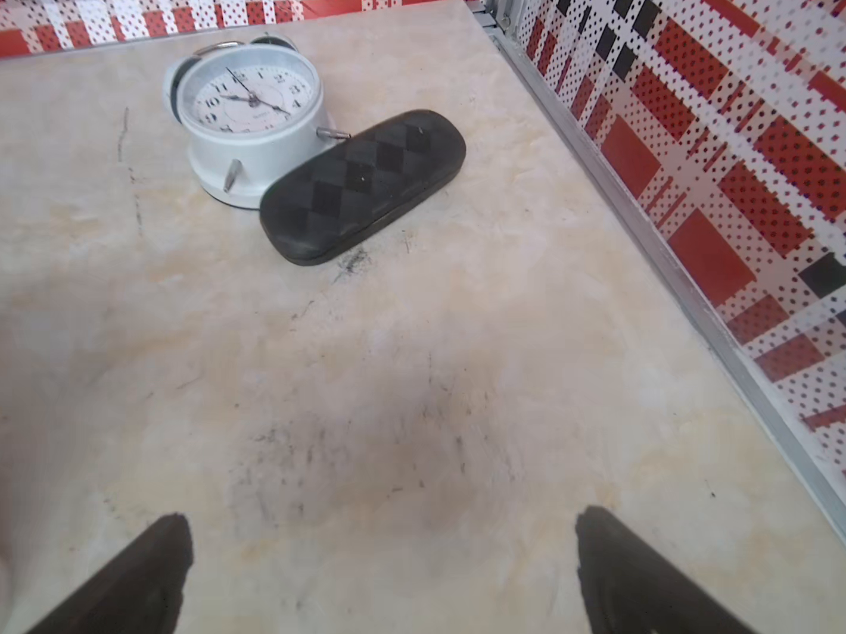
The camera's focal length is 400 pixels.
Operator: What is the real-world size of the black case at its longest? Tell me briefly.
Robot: I make the black case about 16.2 cm.
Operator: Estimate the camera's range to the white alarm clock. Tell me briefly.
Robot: The depth is 29.4 cm.
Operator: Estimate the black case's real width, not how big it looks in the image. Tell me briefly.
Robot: It's about 6.5 cm across.
